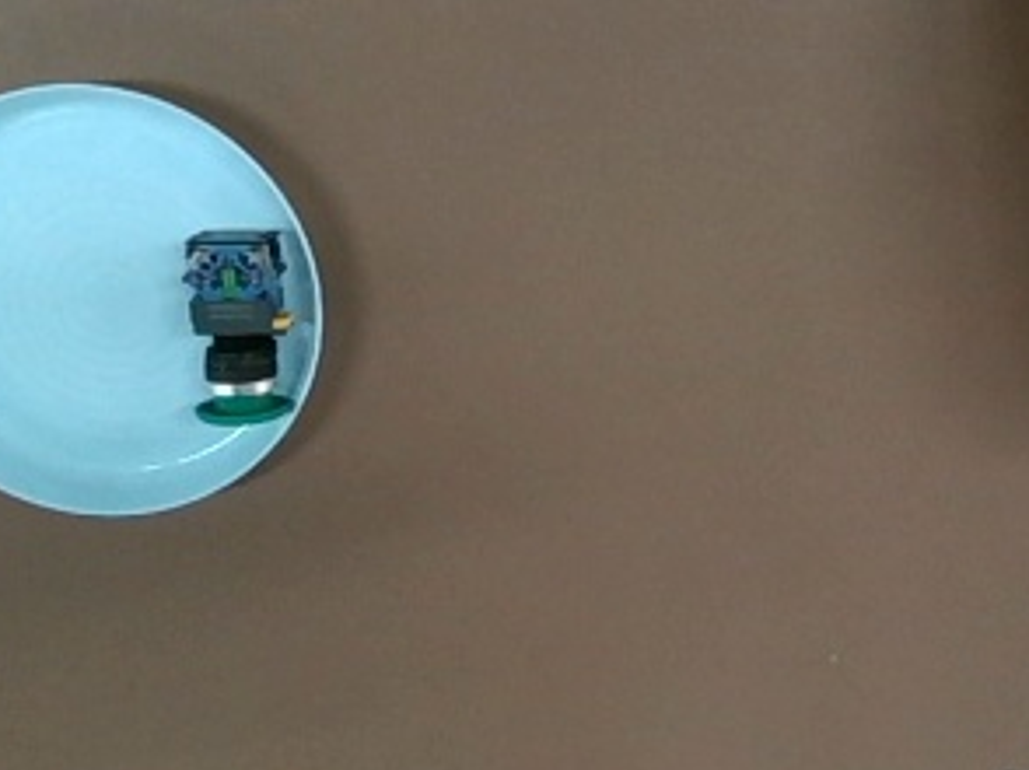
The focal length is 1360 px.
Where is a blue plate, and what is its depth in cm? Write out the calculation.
Location: (36, 348)
Edges: (91, 85), (91, 512)
Apparent span = 512 - 85 = 427 px
Actual span ~ 18.3 cm
Depth = focal length * actual span / apparent span = 1360 * 18.3 / 427 = 58.3 cm
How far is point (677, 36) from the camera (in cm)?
56.1
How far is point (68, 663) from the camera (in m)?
0.612
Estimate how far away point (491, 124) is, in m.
0.565
